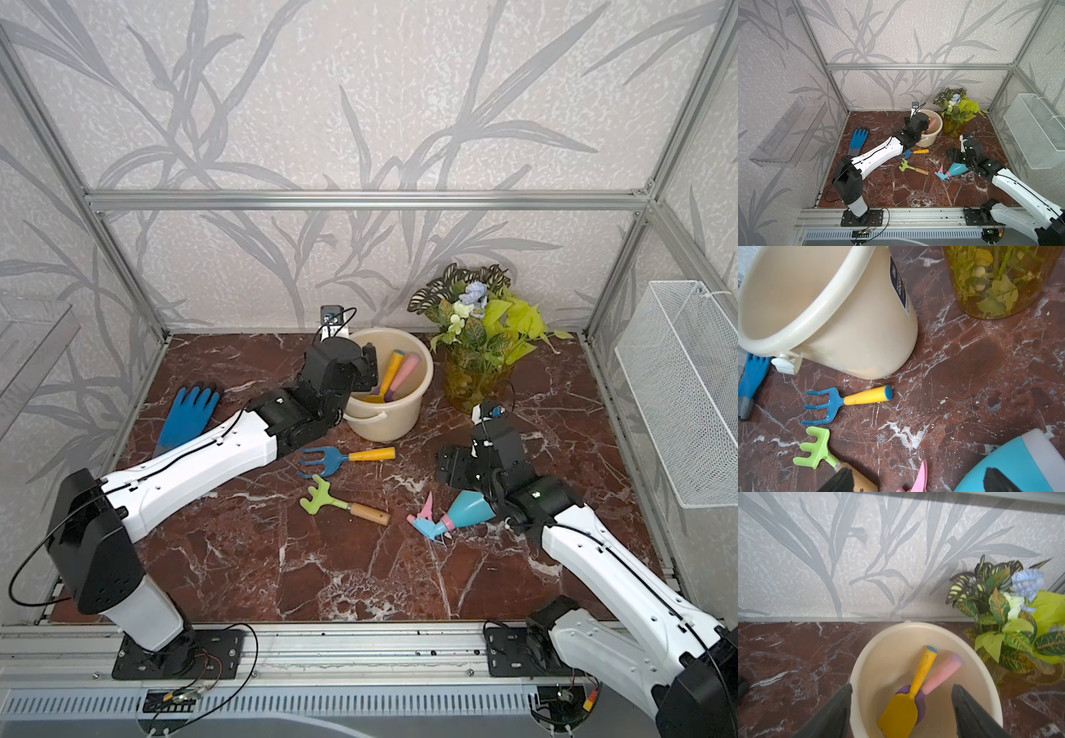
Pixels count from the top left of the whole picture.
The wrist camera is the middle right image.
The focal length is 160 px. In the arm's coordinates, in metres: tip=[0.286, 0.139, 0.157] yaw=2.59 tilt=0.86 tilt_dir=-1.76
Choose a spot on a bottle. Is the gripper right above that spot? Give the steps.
Bottle: pixel (1024, 454)
Spot straight below the gripper: (958, 455)
Error right in the image ≈ 0.070 m
Error up in the image ≈ 0.008 m
Image right, in the arm's axes = (cos(yaw), sin(yaw)) = (cos(2.59), sin(2.59)) = (-0.852, 0.524)
Image up, in the arm's axes = (-sin(yaw), cos(yaw)) = (-0.524, -0.852)
Move = error right * image right + error up * image up = 0.070 * (-0.852, 0.524) + 0.008 * (-0.524, -0.852) = (-0.064, 0.030) m
New position = tip + move = (0.286, 0.139) + (-0.064, 0.030) = (0.222, 0.169) m
Distance to move = sqrt((-0.064)^2 + 0.030^2) = 0.071 m
Lined up (within 0.02 m)? 0.071 >= 0.02, so no
